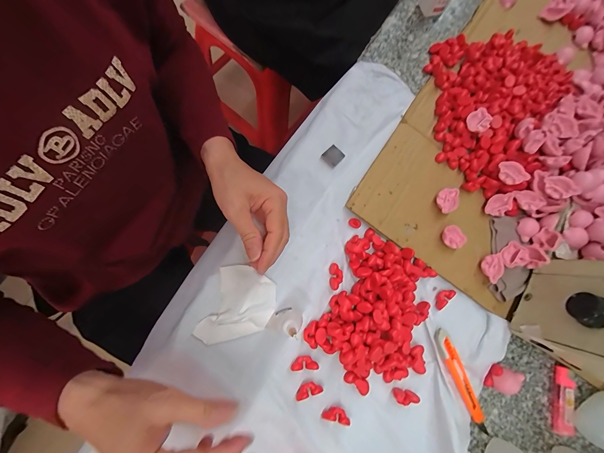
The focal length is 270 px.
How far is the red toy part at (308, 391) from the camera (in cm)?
31.3
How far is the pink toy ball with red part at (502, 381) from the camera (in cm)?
33.8
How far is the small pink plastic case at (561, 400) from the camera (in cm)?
34.7
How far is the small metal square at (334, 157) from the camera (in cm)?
35.9
